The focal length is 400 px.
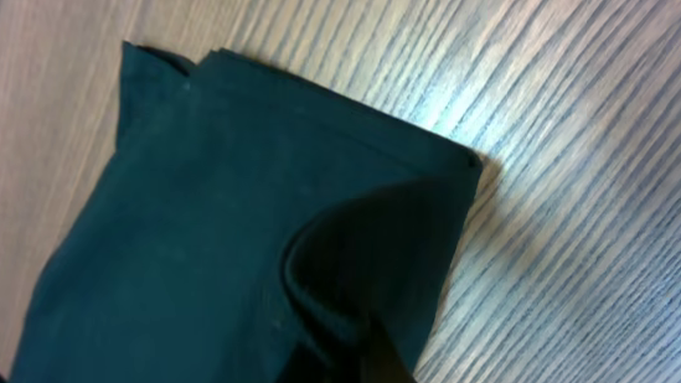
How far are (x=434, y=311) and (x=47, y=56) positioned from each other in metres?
0.355

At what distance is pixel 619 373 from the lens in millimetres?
166

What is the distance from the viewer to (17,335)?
38.5 centimetres

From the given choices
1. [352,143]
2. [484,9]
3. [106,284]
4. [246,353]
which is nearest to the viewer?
[484,9]

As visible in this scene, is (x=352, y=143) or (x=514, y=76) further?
(x=352, y=143)

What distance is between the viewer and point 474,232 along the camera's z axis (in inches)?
7.36

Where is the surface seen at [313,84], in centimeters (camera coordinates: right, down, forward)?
(-1.5, -5.8, 21.8)

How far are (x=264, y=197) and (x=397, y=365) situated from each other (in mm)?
176

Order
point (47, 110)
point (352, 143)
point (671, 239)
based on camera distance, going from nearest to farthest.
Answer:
point (671, 239) < point (352, 143) < point (47, 110)

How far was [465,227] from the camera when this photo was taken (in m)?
0.189

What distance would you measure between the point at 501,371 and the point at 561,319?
0.038 metres

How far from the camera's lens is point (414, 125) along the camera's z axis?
194mm

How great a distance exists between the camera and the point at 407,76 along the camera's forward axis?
19.4 cm

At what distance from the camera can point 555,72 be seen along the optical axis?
166mm

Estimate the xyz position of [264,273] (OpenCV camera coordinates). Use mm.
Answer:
(-44, 48, 236)

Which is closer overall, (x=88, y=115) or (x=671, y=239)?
(x=671, y=239)

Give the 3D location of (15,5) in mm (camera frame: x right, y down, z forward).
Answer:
(-277, -159, 339)

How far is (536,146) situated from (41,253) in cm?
39.9

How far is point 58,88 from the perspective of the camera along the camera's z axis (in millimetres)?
322

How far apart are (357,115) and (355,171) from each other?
28mm

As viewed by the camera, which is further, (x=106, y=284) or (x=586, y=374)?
(x=106, y=284)

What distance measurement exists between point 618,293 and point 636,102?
77mm

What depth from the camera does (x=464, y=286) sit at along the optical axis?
19.2 cm
